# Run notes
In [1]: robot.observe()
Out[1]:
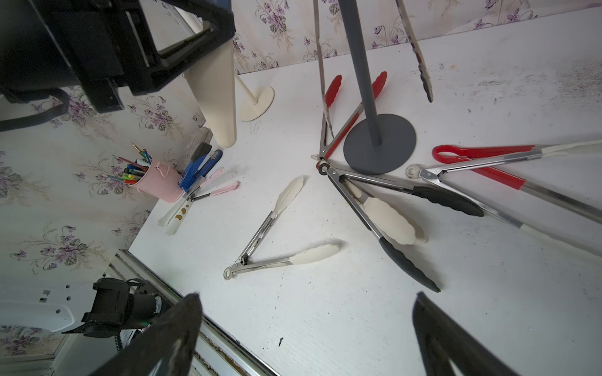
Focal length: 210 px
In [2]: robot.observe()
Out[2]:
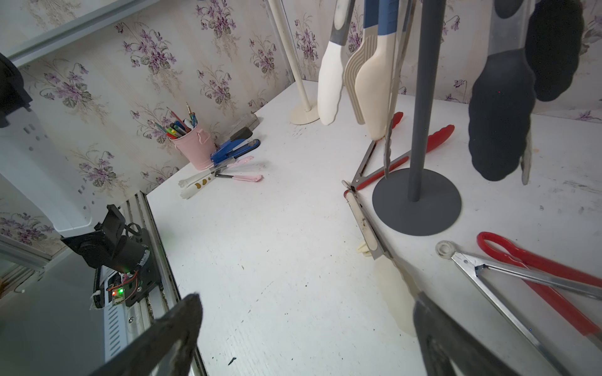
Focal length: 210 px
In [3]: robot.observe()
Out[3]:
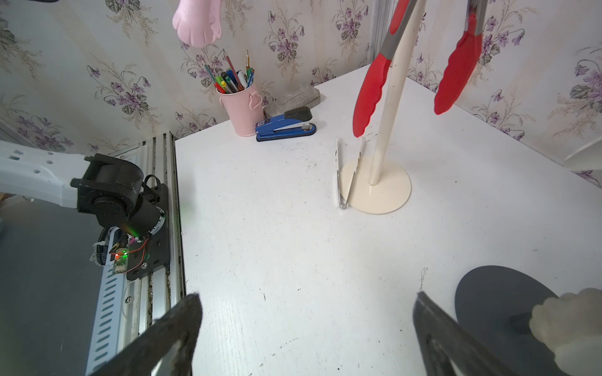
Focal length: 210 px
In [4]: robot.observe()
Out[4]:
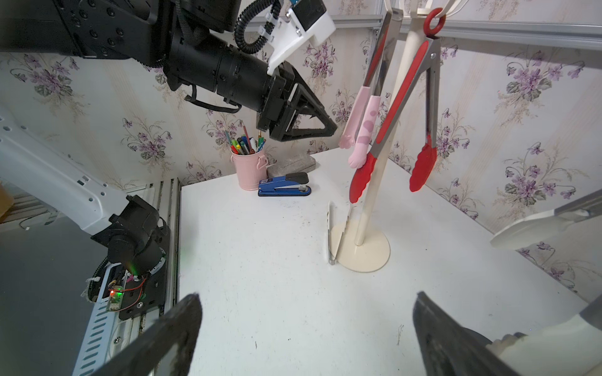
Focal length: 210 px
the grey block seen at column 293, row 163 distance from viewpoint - 70.2 cm.
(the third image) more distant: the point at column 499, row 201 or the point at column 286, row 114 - The point at column 286, row 114.
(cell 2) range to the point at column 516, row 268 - 25.7 cm.
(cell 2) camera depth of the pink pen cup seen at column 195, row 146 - 62.0 cm.
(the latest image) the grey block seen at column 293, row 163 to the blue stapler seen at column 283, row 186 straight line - 11.4 cm.
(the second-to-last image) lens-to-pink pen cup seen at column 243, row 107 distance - 50.9 cm.
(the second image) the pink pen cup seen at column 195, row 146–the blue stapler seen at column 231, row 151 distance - 10.0 cm.
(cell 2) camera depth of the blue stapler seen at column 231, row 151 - 64.7 cm.
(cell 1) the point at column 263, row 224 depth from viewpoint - 44.5 cm.
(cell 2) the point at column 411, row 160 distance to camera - 31.4 cm.
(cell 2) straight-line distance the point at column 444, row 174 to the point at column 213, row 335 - 47.5 cm.
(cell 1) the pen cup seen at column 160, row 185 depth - 60.3 cm.
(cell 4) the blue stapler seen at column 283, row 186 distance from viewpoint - 61.9 cm.
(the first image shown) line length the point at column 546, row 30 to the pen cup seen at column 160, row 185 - 91.9 cm.
